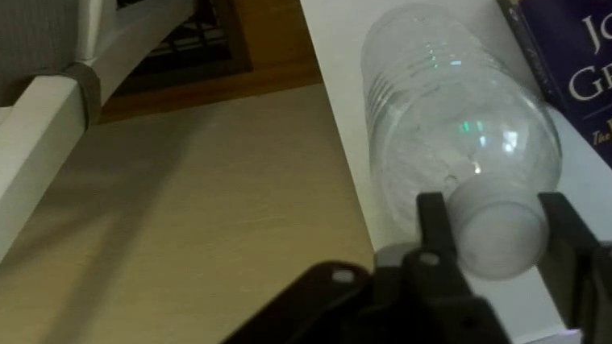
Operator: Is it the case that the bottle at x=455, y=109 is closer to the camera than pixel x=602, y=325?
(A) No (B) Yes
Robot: A
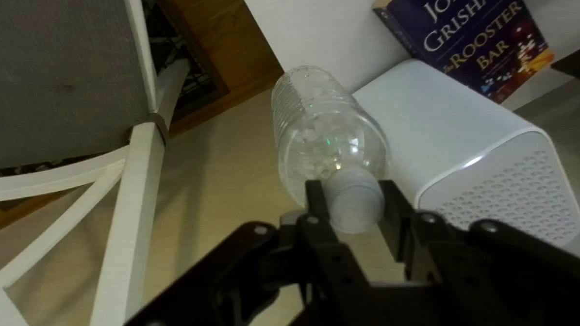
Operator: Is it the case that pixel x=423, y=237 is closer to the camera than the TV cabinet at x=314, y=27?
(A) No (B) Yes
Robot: B
